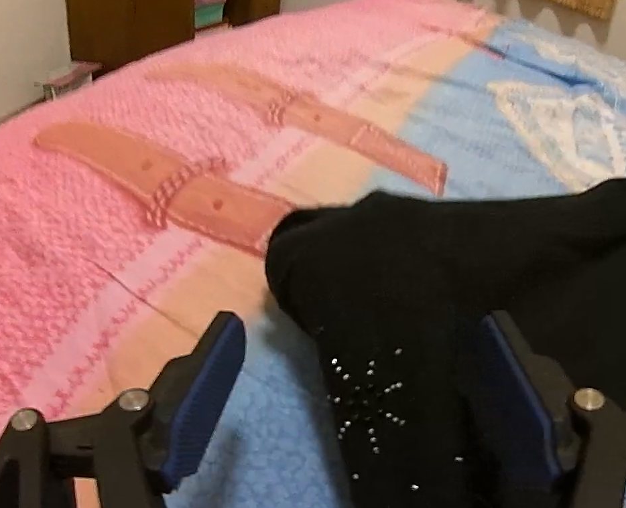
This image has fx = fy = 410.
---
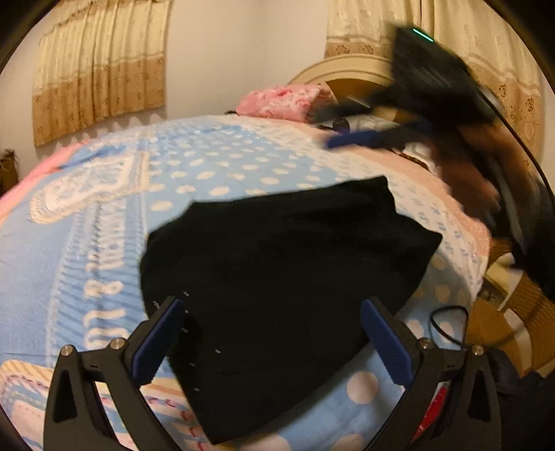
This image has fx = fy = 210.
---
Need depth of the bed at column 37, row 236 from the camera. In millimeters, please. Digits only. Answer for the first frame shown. 190
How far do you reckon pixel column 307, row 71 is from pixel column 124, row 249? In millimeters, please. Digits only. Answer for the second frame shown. 1776
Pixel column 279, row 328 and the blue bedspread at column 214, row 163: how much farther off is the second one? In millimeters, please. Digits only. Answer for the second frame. 275
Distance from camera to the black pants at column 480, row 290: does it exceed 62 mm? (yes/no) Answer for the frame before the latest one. Yes.
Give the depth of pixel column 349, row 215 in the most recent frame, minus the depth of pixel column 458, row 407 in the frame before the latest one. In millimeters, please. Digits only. 73
